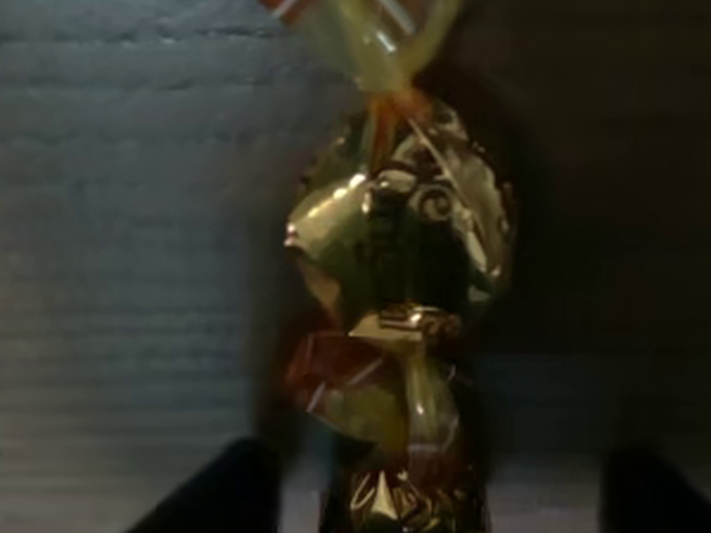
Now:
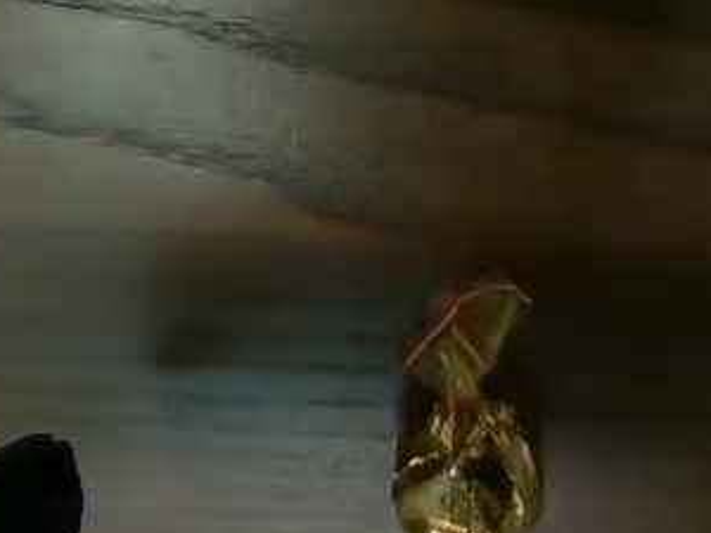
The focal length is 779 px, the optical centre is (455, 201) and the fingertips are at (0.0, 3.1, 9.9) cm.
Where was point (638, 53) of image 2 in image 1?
out of view
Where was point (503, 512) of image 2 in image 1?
[458, 273]
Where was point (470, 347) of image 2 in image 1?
[396, 12]
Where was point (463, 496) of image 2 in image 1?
[389, 243]
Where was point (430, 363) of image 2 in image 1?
[321, 27]
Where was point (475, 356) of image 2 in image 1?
[404, 28]
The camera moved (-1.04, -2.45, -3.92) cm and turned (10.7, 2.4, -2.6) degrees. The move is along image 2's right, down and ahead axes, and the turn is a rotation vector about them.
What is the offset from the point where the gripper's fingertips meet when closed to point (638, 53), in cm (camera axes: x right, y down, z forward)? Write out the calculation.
In image 1: out of view, so can't triangulate
Depth by eye ≈ 10.8 cm
Right of the camera = (x − centre x) × depth / focal length = (638 − 455) × 10.8 / 779 = 2.5 cm
Down from the camera = (y − centre y) × depth / focal length = (53 − 201) × 10.8 / 779 = -2.1 cm
Offset = (right, down, depth) − fingertips = (2.5, -2.1, 10.8) − (0.0, 3.1, 9.9) = (2.5, -5.2, 0.9) cm
Between the fingers? no
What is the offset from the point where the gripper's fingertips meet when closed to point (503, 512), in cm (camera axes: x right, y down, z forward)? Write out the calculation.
In image 1: (458, 273)
Lens distortion: small
Corrected for the turn = (458, 273) rotated by (-10.7, -2.4, 2.6) degrees = (418, 423)
Shift in y = 423 − 512 = -89 px
Pixels from centre = 423 − 201 = 222 px
Depth = (focal length × move down − pixels from centre × move ahead) / shift = (779 × (-2.45) − 222 × (-3.92)) / (-89) = (-1908.55 − (-870.24)) / (-89) = -1038.31 / (-89) = 11.7 cm
Right of the camera = (x − centre x) × depth / focal length = (503 − 455) × 11.7 / 779 = 0.7 cm
Down from the camera = (y − centre y) × depth / focal length = (512 − 201) × 11.7 / 779 = 4.7 cm
Offset = (right, down, depth) − fingertips = (0.7, 4.7, 11.7) − (0.0, 3.1, 9.9) = (0.7, 1.6, 1.8) cm
Between the fingers? no
